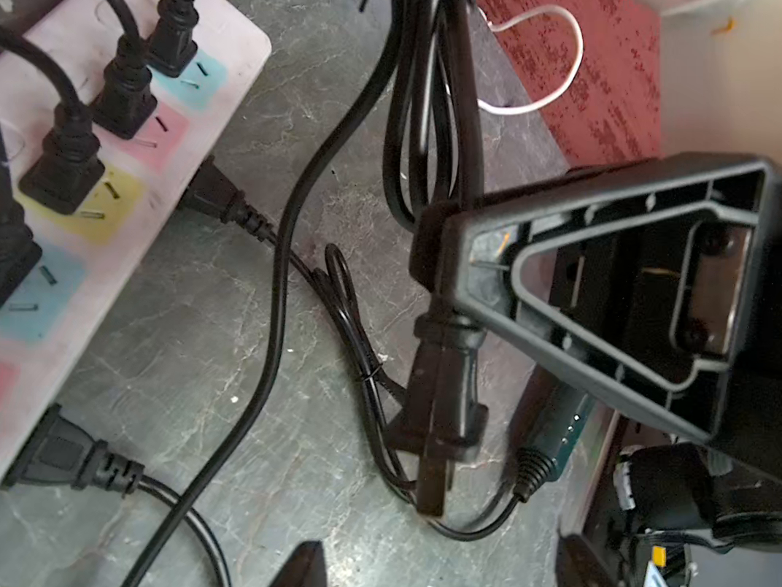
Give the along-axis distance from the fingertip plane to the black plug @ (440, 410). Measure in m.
0.014 m
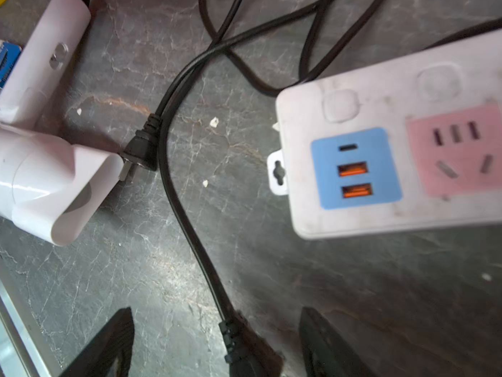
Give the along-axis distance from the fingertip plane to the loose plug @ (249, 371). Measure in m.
0.012 m
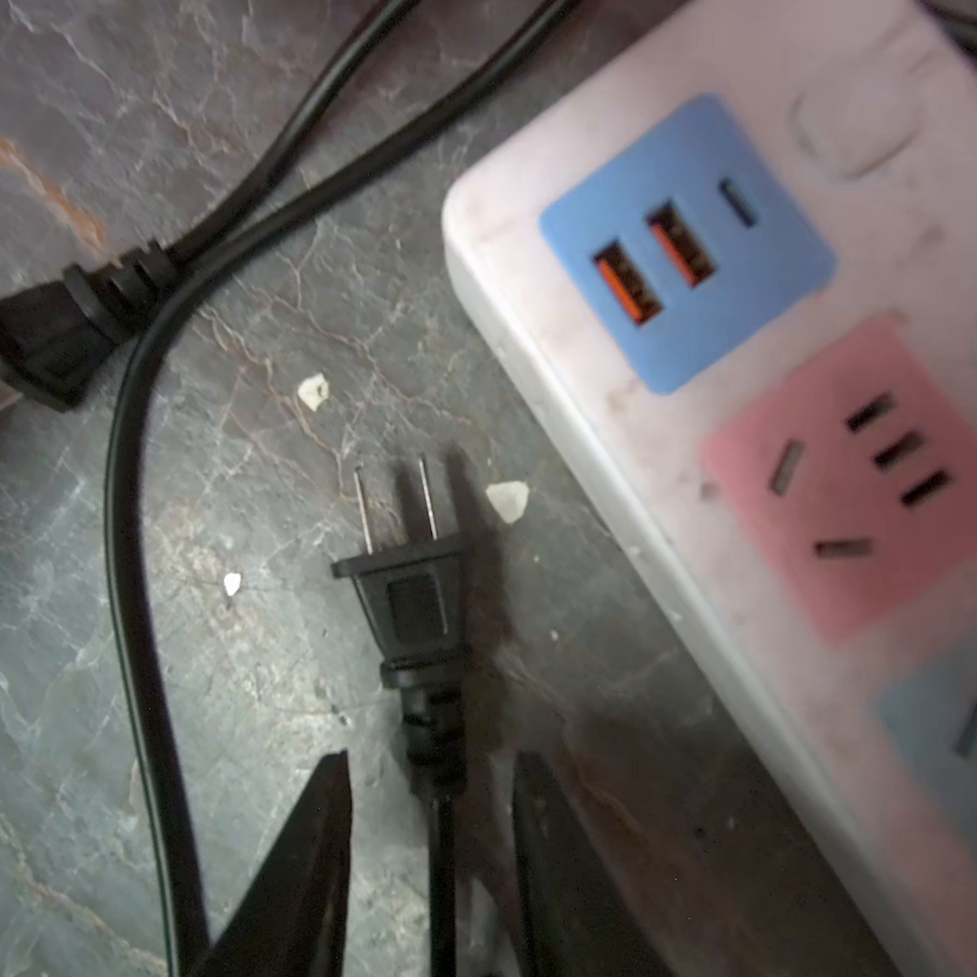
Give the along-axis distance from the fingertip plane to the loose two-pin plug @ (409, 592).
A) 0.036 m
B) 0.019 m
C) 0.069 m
B
